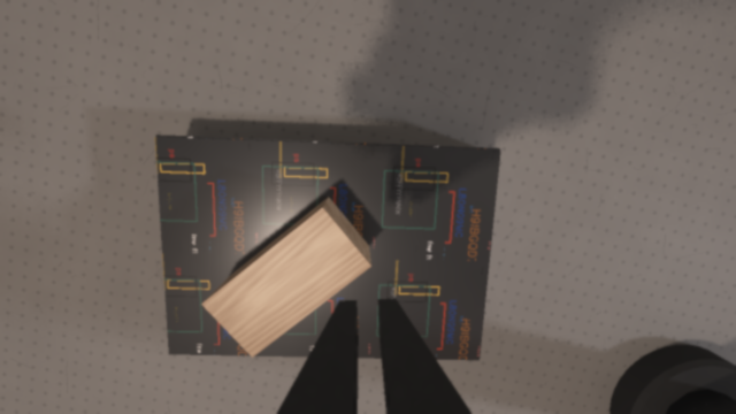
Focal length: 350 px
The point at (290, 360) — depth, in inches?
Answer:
Relative to the camera, the point at (290, 360) sits at a depth of 9.2 inches.
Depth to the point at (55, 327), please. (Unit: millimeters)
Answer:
In camera coordinates, the point at (55, 327) has a depth of 226 millimeters.
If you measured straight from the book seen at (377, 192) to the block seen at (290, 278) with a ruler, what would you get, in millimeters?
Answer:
Taking depth into account, the book seen at (377, 192) and the block seen at (290, 278) are 62 millimeters apart.
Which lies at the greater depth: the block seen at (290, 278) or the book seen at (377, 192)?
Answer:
Between the book seen at (377, 192) and the block seen at (290, 278), the one that lies farther from the camera is the book.
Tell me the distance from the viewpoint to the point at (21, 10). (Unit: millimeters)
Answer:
The point at (21, 10) lies at roughly 194 millimeters from the camera.
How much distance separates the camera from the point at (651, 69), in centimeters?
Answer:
From the viewpoint of this photo, the point at (651, 69) is 20.8 centimeters away.
